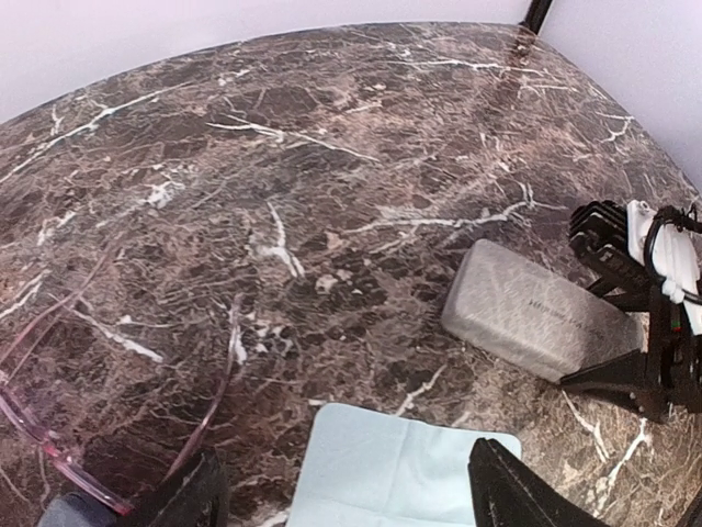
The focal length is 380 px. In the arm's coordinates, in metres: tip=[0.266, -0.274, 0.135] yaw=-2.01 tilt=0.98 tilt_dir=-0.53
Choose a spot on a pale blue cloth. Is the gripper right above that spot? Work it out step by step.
Pale blue cloth: pixel (395, 460)
Spot straight below the gripper: (323, 470)
Error right in the image ≈ 0.043 m
Error up in the image ≈ 0.005 m
Image right, in the arm's axes = (cos(yaw), sin(yaw)) = (cos(-2.01), sin(-2.01)) = (-0.425, -0.905)
Image up, in the arm's axes = (-sin(yaw), cos(yaw)) = (0.905, -0.425)
Move = error right × image right + error up × image up = 0.043 × (-0.425, -0.905) + 0.005 × (0.905, -0.425) = (-0.014, -0.041) m
Target = tip + move = (0.266, -0.274) + (-0.014, -0.041) = (0.252, -0.315) m
Length of the move = √((-0.014)² + (-0.041)²) = 0.043 m
Lined up (within 0.02 m)? 0.043 ≥ 0.02, so no
